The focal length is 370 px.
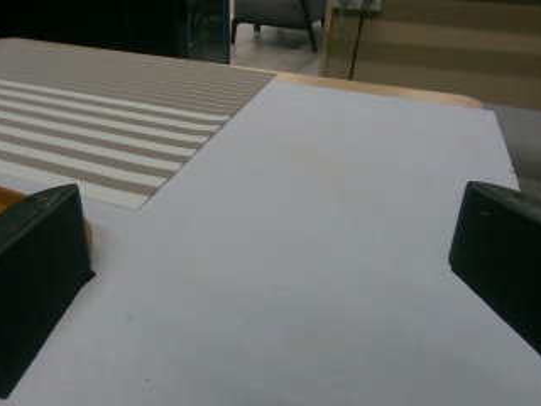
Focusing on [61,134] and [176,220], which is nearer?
[176,220]

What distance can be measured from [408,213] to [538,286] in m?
0.16

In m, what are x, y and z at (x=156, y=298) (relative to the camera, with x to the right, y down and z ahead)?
(-0.054, 0.045, 0.170)

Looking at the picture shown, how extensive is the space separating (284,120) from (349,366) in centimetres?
23.7

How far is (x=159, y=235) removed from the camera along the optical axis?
0.674 ft

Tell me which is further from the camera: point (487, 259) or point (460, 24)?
point (460, 24)

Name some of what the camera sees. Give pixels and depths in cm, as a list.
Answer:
- placemat [70,102]: 35.7 cm

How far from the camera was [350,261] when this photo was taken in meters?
0.20

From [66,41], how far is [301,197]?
126.6 centimetres

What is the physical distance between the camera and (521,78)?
135.4cm

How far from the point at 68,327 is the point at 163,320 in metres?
0.04

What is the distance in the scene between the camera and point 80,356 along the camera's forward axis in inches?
5.69

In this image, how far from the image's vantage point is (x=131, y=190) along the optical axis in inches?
9.42

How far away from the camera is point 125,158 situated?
0.894 feet

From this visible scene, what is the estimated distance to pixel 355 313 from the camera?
169mm

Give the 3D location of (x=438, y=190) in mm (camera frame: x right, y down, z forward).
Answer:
(112, -9, 255)

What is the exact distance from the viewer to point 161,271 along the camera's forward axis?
0.603 ft
